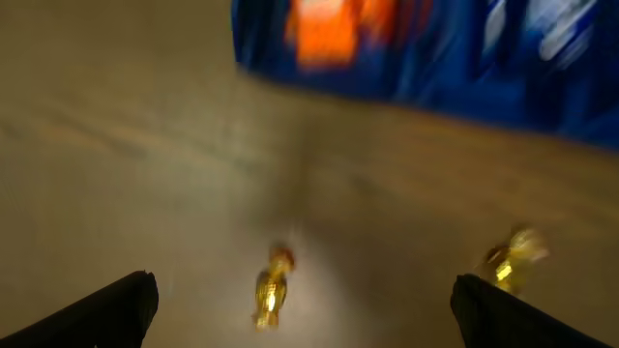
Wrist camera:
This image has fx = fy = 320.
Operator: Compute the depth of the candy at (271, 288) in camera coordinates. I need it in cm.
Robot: 21.7cm
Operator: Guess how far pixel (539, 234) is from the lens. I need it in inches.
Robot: 9.1in
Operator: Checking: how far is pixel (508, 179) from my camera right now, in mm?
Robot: 230mm
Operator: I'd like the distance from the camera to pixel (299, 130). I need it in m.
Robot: 0.222m
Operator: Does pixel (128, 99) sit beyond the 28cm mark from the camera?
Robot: no
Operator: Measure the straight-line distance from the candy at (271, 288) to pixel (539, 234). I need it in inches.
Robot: 7.9in
